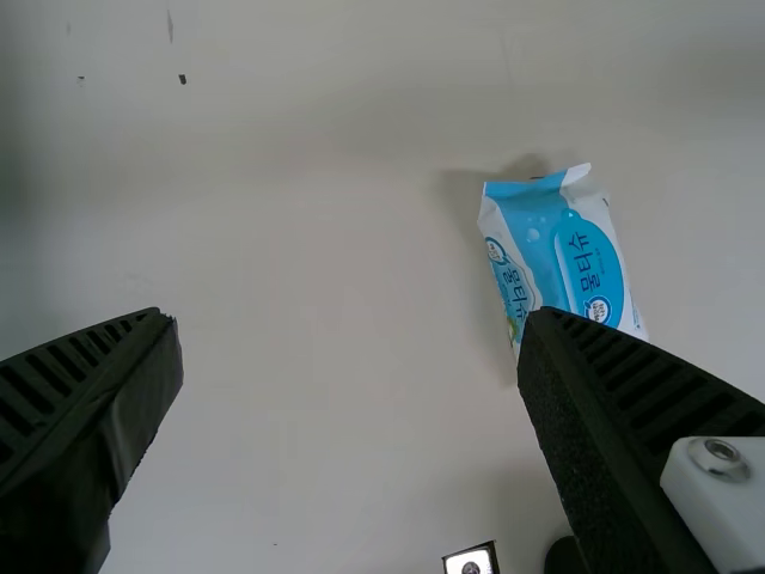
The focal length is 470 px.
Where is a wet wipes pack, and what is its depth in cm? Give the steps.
Pixel: (548, 232)
Edge pixels: (496, 280), (618, 246)
Size in the image = sqrt((618 - 496)^2 + (280 - 246)^2) = 127 px
Actual size ≈ 7.7 cm
Distance from the camera = focal length * actual size / size in the image = 470 * 7.7 / 127 = 28.5 cm
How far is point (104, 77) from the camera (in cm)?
28.2
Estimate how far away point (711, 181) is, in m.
0.376
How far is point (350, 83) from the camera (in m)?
0.316
